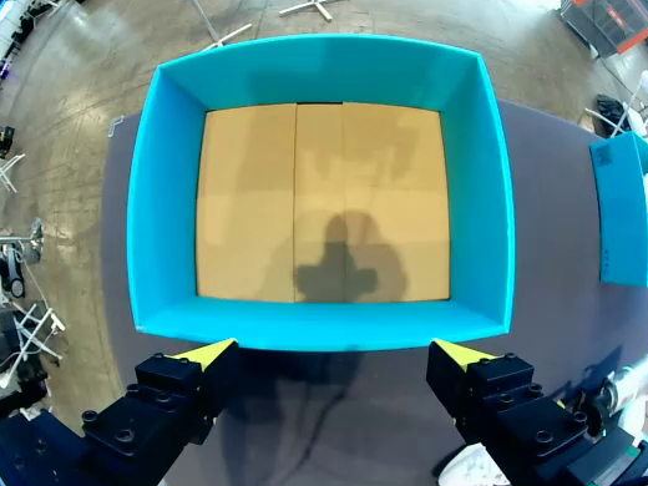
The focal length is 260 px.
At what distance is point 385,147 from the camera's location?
33.6cm

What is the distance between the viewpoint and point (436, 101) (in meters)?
0.31

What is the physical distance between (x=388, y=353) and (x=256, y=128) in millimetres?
367

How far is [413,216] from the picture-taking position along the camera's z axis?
13.15 inches

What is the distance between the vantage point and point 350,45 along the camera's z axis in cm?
21.7

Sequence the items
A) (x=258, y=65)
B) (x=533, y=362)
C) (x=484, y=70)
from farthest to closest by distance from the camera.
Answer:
(x=533, y=362), (x=258, y=65), (x=484, y=70)

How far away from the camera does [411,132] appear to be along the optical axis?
0.33 meters

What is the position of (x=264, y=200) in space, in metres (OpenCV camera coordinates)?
(-0.079, -0.057, 0.342)

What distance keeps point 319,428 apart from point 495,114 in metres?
0.48

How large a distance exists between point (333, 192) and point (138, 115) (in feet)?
1.31

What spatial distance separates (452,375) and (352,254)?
0.865 ft

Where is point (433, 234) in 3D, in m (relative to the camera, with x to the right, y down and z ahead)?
(0.146, -0.011, 0.333)

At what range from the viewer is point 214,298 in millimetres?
339

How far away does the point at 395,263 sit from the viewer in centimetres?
33.4

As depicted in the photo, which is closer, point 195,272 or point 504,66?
point 195,272

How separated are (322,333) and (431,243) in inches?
7.74

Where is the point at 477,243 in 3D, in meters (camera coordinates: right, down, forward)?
(0.171, 0.001, 0.259)

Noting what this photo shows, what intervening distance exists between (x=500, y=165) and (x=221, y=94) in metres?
0.35

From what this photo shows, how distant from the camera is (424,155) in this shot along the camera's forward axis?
334 millimetres

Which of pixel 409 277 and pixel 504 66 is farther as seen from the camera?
pixel 504 66

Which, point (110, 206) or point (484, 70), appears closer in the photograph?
point (484, 70)

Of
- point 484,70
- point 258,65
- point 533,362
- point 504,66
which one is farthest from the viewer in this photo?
point 504,66

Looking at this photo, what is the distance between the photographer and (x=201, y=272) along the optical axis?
0.34 meters
